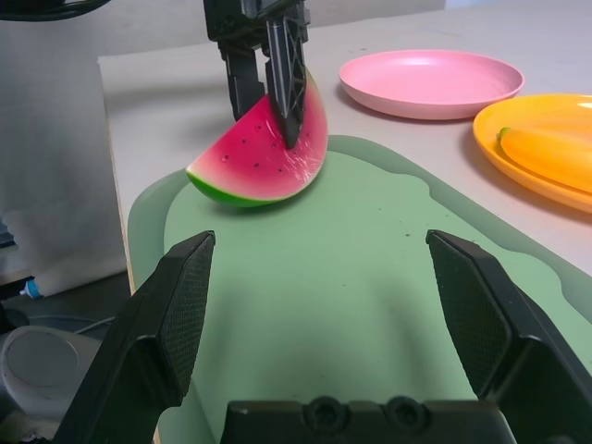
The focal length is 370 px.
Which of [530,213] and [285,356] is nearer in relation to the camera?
[285,356]

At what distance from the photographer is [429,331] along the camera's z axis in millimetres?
179

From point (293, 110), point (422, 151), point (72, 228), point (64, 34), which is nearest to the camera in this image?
point (293, 110)

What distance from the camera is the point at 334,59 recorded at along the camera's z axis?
0.531 meters

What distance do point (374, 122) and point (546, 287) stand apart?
23.1 cm

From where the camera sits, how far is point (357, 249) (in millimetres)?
228

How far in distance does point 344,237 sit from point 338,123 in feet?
0.579

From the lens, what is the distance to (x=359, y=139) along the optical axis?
0.345m

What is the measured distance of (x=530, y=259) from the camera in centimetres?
21.1

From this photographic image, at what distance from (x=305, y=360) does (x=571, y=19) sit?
2.603 ft

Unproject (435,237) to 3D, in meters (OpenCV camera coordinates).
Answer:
(0.049, 0.005, 0.125)

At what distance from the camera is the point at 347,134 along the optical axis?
13.99 inches

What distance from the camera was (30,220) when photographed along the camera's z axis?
1.049 m

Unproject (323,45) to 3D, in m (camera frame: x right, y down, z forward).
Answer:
(0.052, -0.285, 0.588)

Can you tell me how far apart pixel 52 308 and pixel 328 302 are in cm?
125.4

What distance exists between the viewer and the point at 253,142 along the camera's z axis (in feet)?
0.784

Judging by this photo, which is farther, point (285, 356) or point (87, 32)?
point (87, 32)

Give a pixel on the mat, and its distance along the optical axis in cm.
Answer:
(306, 295), 20.1 cm
